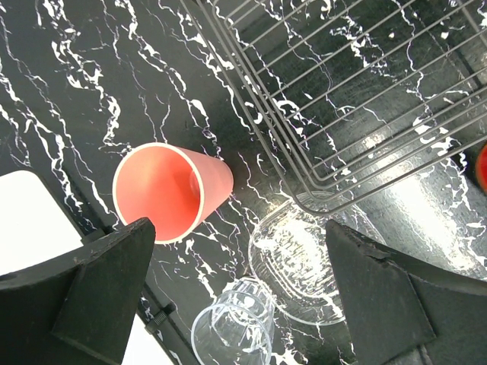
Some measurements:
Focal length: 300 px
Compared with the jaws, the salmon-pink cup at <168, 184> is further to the left in the image.
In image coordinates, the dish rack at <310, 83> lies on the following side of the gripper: right.
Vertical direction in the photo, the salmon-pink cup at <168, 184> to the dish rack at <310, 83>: up.
